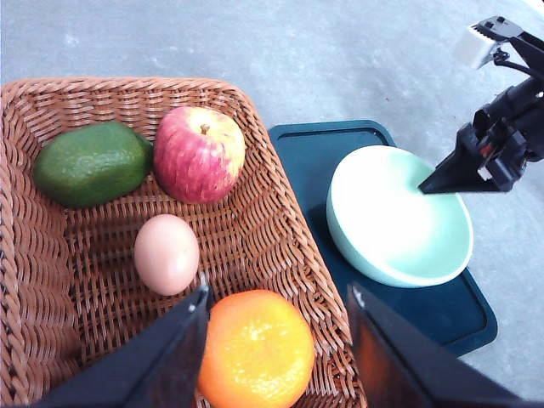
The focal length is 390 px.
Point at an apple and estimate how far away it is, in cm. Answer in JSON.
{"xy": [200, 153], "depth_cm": 27.9}
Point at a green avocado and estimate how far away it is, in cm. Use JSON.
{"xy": [90, 164], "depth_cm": 26.6}
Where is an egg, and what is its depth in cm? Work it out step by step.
Position in the image: (167, 254)
Endpoints: (166, 214), (166, 295)
Apparent size = 295 - 214 = 81 px
True size: about 5.8 cm
Distance = focal length * true size / apparent size = 390 * 5.8 / 81 = 27.9 cm
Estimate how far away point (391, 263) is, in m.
0.370
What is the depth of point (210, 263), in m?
0.311
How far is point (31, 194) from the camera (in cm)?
26.4
